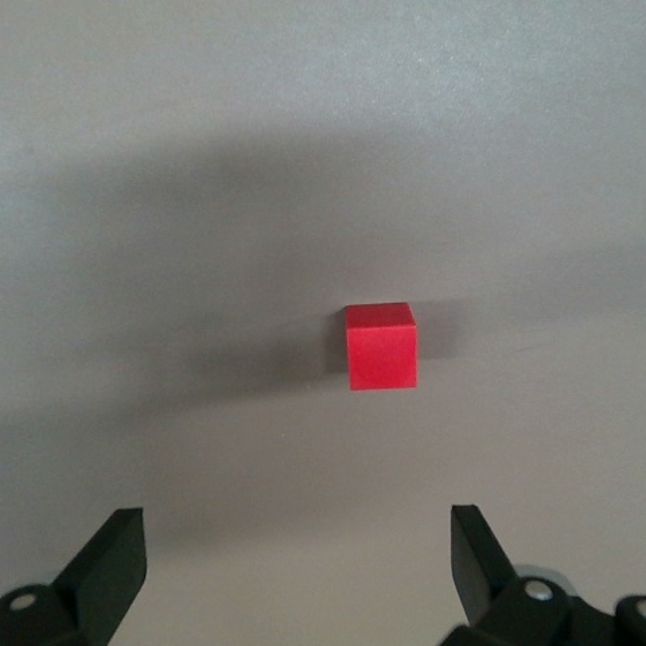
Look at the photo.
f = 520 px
What advance is still needed to bring the fingertips level with the small red cube? -> Around 4.1 inches
Is the small red cube higher or lower than the gripper's aim point in the wrist camera, and by what distance? -> Up by 1.8 inches
Where does the small red cube sit, left or right, with respect to the gripper? -> Right
